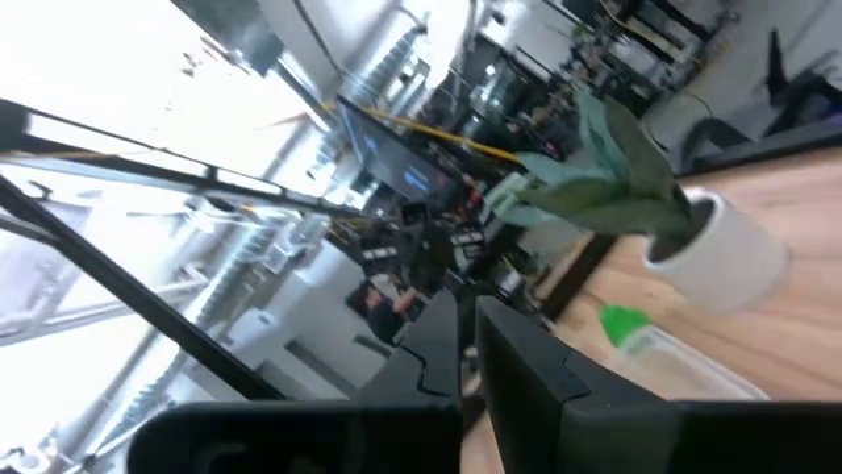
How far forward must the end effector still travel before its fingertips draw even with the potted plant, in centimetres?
25.0 centimetres
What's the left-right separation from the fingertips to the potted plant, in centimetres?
right 24.9 centimetres
